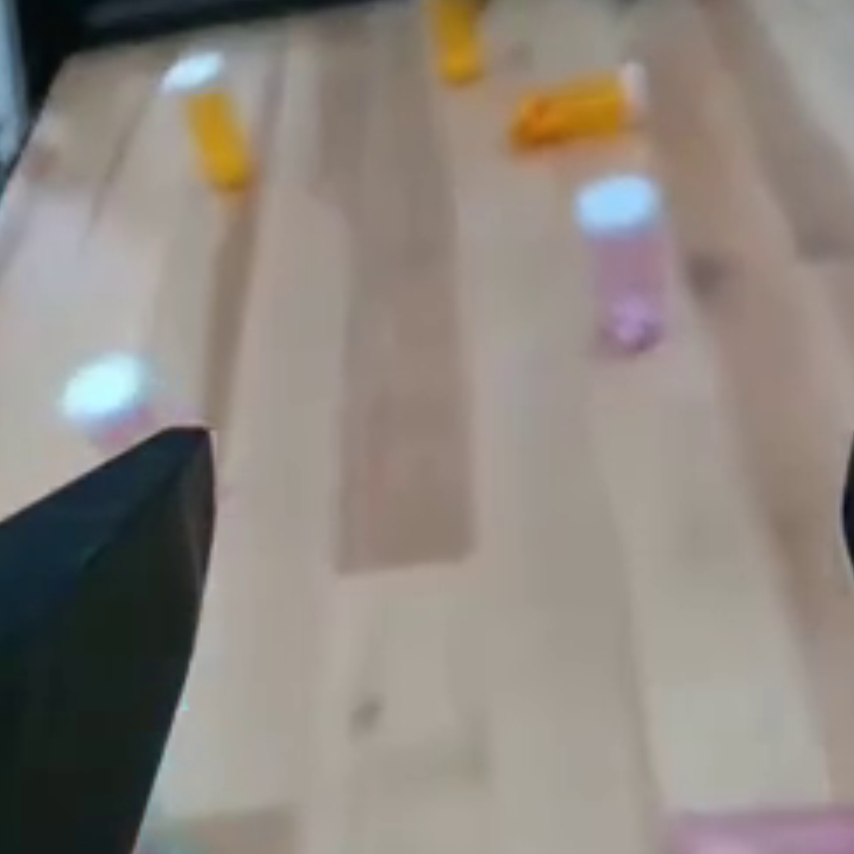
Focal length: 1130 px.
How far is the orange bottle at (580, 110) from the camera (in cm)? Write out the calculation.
True span ~ 6.4 cm
Edge pixels: (512, 130), (646, 91)
Span in the image = sqrt((646 - 512)**2 + (130 - 91)**2) = 140 px
Distance from the camera = focal length * true span / span in the image = 1130 * 6.4 / 140 = 51.7 cm
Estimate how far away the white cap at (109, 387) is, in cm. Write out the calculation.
True span ~ 2.9 cm
Edge pixels: (62, 407), (149, 372)
Span in the image = sqrt((149 - 62)**2 + (407 - 372)**2) = 94 px
Distance from the camera = focal length * true span / span in the image = 1130 * 2.9 / 94 = 34.9 cm
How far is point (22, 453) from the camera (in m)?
0.430
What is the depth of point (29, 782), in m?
0.069
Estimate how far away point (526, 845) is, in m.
0.285
